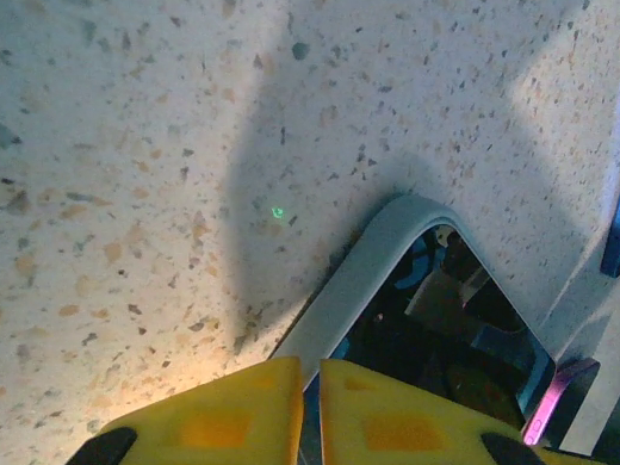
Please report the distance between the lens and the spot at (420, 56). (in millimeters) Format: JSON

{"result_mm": 97}

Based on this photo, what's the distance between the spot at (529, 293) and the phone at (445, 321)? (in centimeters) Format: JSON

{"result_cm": 9.8}

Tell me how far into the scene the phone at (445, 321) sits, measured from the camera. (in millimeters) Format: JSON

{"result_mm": 123}

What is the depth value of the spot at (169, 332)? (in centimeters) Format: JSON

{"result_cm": 8.2}

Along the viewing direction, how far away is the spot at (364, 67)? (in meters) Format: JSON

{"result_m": 0.088}

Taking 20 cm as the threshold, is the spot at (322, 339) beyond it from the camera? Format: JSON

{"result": false}

